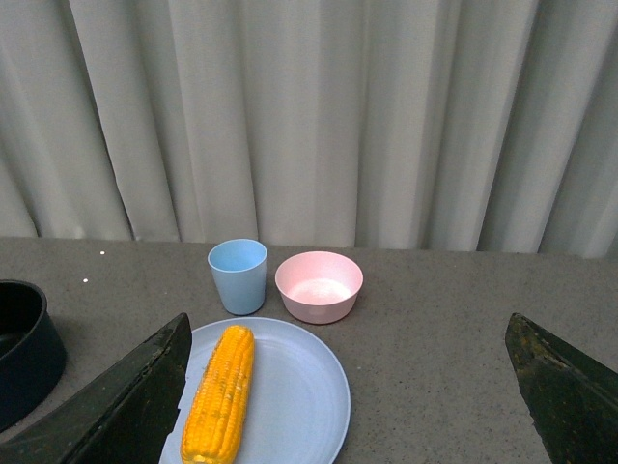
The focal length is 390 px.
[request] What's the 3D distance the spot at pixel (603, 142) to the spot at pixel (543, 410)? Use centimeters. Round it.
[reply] 64
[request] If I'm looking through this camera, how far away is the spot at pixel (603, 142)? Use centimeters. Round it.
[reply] 57
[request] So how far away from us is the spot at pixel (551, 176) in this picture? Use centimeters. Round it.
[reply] 60
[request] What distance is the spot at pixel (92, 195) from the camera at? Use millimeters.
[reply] 651
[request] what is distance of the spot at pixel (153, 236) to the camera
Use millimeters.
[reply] 696
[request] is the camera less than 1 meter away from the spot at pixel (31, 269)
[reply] yes
